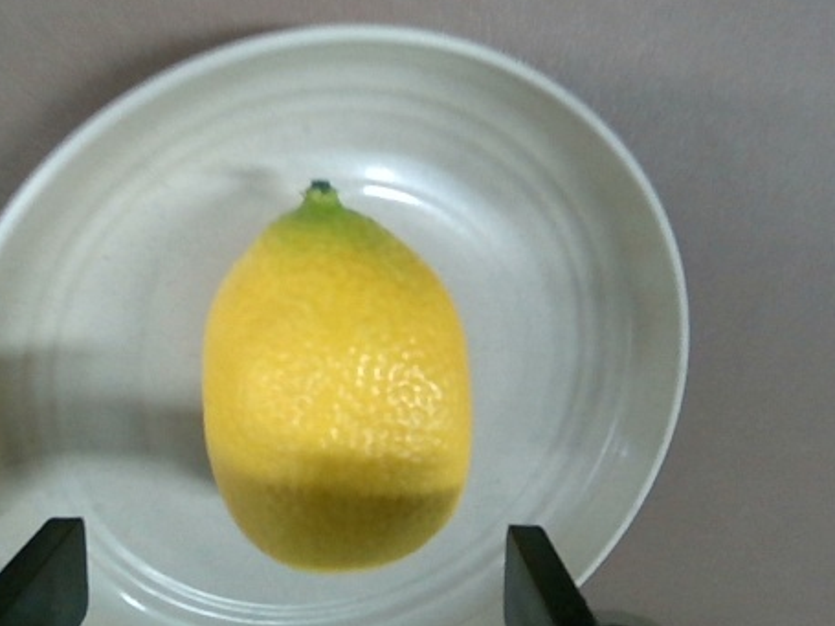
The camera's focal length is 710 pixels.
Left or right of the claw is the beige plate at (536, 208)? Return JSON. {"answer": "right"}
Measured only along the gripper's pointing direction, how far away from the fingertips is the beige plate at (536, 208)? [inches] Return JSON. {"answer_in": 1.4}
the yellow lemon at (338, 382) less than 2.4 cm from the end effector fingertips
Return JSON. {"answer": false}
